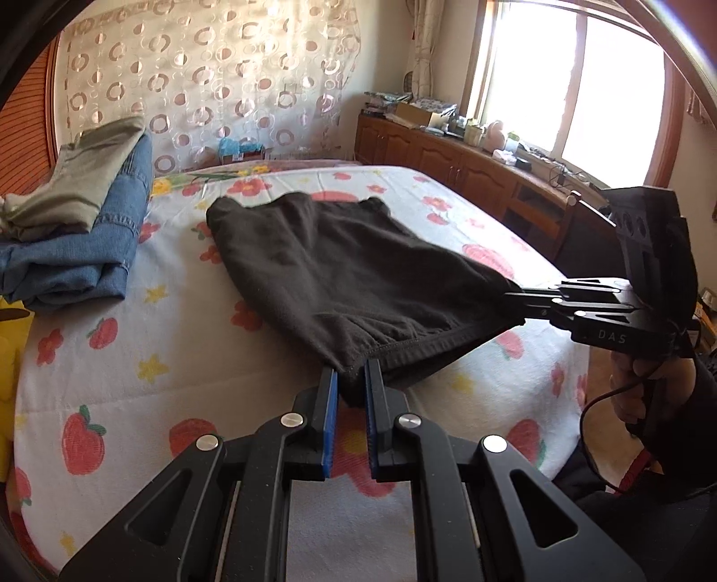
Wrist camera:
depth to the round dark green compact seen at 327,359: round dark green compact not visible
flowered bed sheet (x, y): 179,349
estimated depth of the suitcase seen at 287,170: not visible
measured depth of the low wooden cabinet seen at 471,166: 130 centimeters
